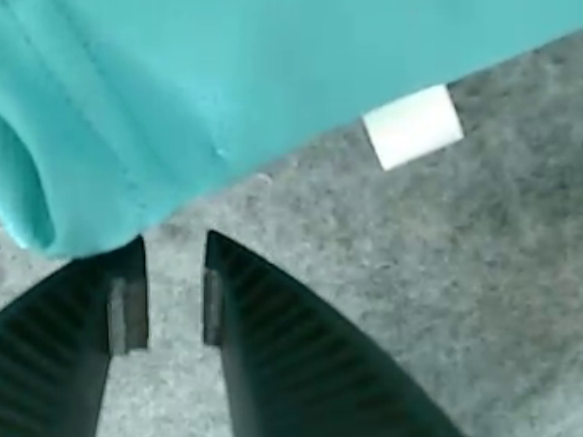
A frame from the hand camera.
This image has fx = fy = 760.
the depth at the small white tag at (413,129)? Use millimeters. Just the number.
128
